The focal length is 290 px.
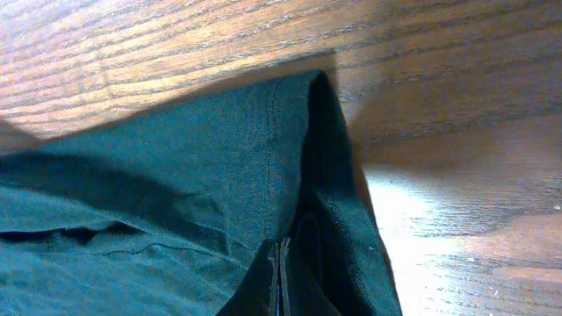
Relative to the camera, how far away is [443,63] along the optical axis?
0.279 ft

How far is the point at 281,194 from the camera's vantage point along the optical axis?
121mm

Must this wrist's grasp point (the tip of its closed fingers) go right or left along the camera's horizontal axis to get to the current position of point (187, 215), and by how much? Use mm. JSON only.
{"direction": "left", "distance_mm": 48}

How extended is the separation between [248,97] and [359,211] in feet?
0.21

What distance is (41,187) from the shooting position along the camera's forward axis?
0.20 m

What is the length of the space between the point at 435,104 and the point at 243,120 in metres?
0.07

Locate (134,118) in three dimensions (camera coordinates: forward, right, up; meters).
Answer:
(0.148, -0.075, 0.020)

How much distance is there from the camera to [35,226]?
0.22 m

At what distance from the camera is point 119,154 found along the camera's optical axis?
6.35 inches

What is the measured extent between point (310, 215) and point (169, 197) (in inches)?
3.14

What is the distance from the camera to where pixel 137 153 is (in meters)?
0.15

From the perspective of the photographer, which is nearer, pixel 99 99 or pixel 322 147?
pixel 322 147

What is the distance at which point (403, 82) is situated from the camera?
91 millimetres

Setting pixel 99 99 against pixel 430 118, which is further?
pixel 99 99

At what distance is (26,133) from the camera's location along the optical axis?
200 mm

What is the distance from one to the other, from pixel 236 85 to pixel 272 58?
0.02 m

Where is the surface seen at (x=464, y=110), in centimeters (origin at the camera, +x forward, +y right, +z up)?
(8.7, 5.7, 1.4)

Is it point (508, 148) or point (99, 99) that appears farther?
point (99, 99)

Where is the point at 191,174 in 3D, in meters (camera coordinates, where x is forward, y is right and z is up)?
(0.142, -0.043, -0.009)

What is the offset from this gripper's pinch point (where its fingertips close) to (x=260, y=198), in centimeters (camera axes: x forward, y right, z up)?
(3.2, -0.8, 1.6)

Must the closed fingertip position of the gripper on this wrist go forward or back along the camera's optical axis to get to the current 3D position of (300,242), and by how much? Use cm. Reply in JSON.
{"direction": "forward", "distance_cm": 2.8}

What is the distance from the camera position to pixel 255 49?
10.9 centimetres

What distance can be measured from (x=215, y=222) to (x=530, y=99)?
131 mm

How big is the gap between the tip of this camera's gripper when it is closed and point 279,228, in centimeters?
2.9

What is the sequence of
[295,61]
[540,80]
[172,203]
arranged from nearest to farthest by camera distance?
[540,80] < [295,61] < [172,203]

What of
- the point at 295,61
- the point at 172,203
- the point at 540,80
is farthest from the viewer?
the point at 172,203

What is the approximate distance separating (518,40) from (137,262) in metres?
0.21
